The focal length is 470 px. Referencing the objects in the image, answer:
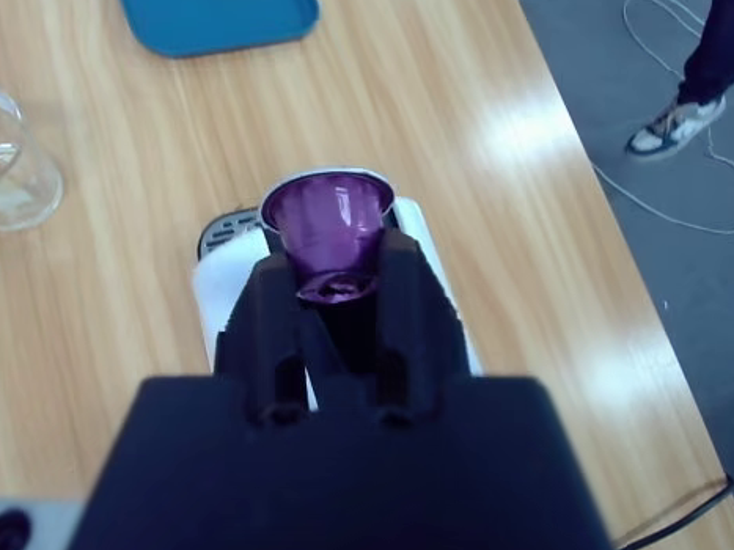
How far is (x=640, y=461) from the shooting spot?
0.436m

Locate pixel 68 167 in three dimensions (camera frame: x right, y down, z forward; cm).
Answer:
(-22.9, -8.3, 34.3)

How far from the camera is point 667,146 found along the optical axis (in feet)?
5.164

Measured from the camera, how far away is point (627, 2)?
1.813 m

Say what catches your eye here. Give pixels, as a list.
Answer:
- purple capsule [327,225]

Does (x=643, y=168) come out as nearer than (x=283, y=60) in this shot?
No

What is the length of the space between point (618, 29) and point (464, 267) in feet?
5.952

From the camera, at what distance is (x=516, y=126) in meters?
0.491

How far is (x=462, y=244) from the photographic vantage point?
436 mm

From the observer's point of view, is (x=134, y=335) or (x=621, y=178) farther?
(x=621, y=178)

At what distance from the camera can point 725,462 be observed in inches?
56.71

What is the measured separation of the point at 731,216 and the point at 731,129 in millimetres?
375

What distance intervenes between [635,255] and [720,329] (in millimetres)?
373

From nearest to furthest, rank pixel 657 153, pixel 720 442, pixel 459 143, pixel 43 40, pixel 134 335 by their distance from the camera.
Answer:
pixel 134 335 < pixel 43 40 < pixel 459 143 < pixel 720 442 < pixel 657 153

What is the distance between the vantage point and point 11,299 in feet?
1.019

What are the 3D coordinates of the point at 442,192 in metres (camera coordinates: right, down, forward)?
(0.071, -0.078, 0.443)

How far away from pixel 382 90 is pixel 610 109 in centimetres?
150.2

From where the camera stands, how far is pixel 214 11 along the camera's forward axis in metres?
0.410
